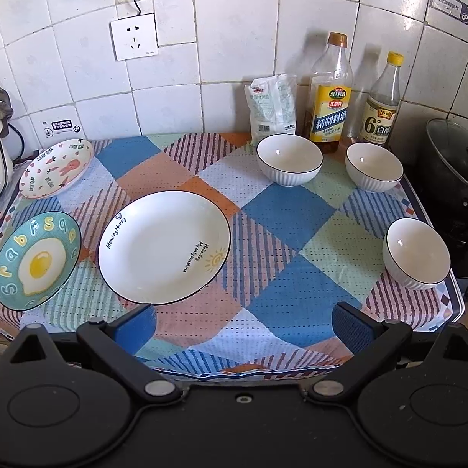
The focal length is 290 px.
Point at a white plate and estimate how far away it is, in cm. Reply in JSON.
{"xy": [163, 247], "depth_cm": 42.3}
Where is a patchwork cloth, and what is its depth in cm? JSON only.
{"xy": [306, 247], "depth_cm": 43.1}
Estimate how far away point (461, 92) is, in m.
0.468
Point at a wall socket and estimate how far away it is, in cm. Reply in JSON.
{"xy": [133, 35], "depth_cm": 40.5}
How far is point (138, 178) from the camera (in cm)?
52.3
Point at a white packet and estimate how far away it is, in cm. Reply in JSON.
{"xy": [270, 97], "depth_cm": 50.8}
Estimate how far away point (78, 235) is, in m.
0.409
